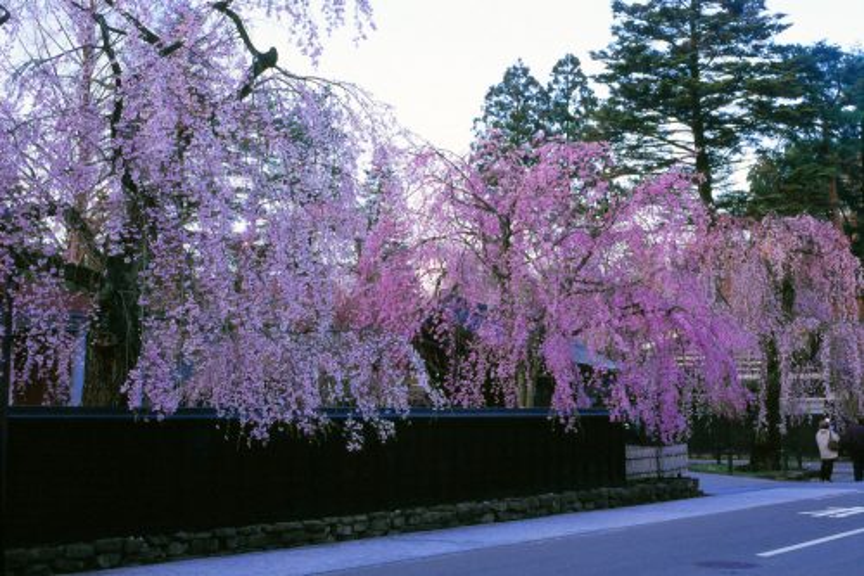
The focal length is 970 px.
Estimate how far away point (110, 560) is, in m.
12.430
